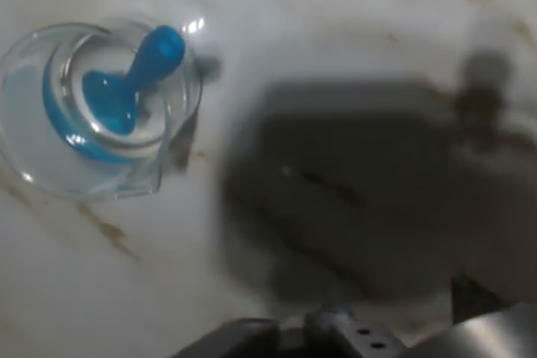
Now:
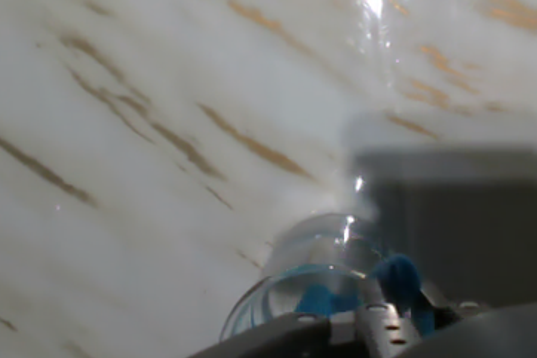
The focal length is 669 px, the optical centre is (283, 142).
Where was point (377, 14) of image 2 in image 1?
out of view
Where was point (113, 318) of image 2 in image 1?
out of view
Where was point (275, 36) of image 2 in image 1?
out of view
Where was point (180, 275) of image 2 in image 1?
out of view
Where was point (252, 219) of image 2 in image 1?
[72, 7]
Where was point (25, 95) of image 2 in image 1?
out of view
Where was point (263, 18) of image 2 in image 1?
out of view
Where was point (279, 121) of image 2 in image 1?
out of view
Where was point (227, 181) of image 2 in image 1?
out of view
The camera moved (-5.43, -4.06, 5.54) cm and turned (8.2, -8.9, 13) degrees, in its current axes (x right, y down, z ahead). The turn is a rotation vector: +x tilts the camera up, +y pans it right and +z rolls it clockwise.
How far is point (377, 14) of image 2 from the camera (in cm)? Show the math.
Same point in image 1: out of view, so can't triangulate
Depth by eye ≈ 34.9 cm
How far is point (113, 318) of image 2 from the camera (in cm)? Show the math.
Same point in image 1: out of view, so can't triangulate
Depth by eye ≈ 38.9 cm
